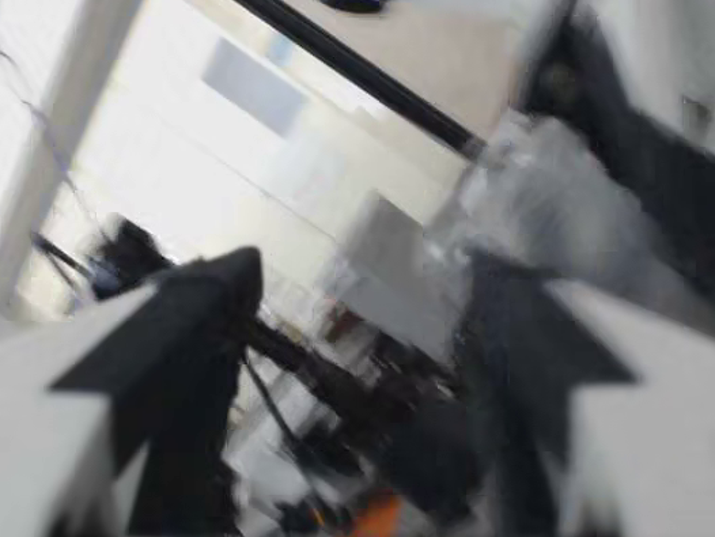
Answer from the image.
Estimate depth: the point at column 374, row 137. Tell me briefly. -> 257.8 centimetres, roughly.
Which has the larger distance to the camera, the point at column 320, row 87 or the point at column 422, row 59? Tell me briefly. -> My answer is the point at column 320, row 87.
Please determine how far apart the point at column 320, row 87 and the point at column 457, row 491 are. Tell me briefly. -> Estimated: 193.9 centimetres.
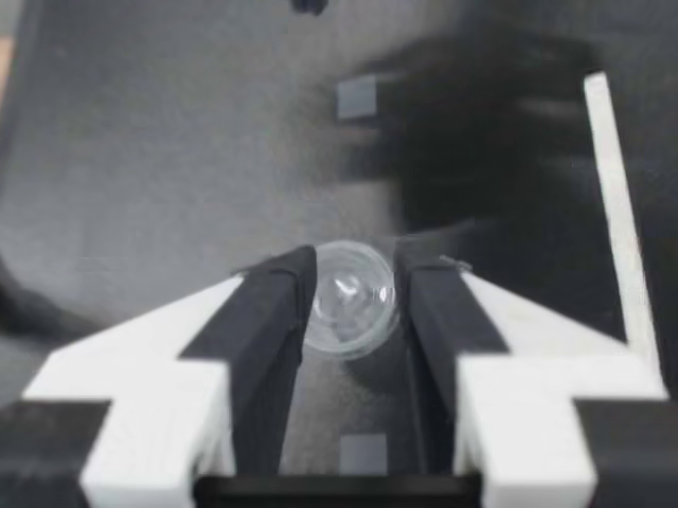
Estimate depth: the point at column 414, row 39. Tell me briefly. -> 33.4 centimetres, roughly.
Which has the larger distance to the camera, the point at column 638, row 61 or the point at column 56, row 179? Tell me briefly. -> My answer is the point at column 56, row 179.
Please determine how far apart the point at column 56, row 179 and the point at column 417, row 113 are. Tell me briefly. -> Estimated: 19.7 centimetres.
